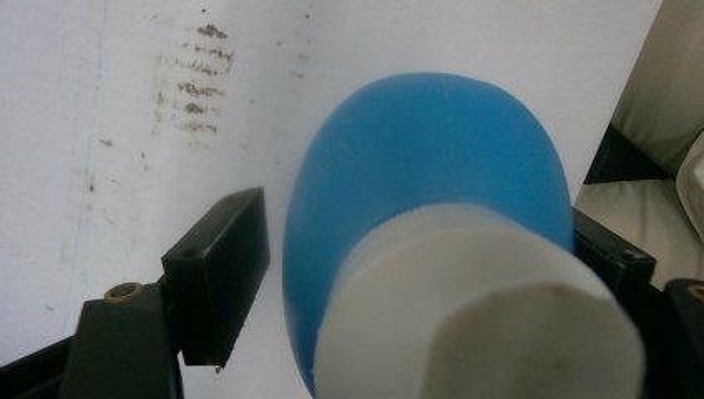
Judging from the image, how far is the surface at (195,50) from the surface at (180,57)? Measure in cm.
1.0 centimetres
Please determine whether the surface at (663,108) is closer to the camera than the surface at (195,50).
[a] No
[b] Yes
a
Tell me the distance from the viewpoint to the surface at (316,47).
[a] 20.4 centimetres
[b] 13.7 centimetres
a
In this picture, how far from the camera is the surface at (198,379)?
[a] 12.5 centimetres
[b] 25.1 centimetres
b
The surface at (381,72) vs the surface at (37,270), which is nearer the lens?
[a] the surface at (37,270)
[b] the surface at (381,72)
b
